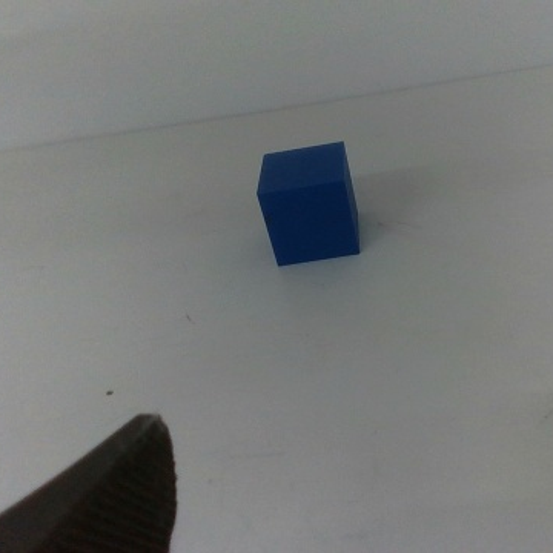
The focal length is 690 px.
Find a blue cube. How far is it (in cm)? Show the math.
Position in the image: (309, 203)
Endpoints: (298, 150), (316, 260)
Apparent size = √((316 - 298)² + (260 - 150)²) = 111 px
True size ≈ 7.0 cm
Depth = focal length · true size / apparent size = 690 · 7.0 / 111 = 43.5 cm
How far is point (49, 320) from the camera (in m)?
0.420
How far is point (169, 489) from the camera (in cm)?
11.5
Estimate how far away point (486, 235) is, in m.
0.413
